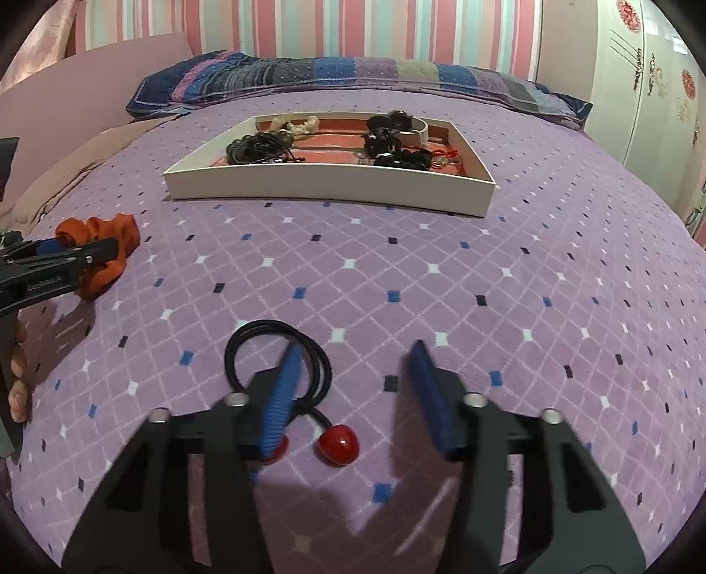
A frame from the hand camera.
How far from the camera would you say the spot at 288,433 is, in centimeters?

~10.0 centimeters

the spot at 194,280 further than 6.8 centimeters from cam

Yes

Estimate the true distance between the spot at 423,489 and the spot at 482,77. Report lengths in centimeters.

~129.9 centimeters

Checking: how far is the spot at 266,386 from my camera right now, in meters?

~0.084 meters

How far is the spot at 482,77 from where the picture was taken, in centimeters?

~81.2 centimeters

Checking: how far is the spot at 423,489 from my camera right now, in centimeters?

~8.3 centimeters

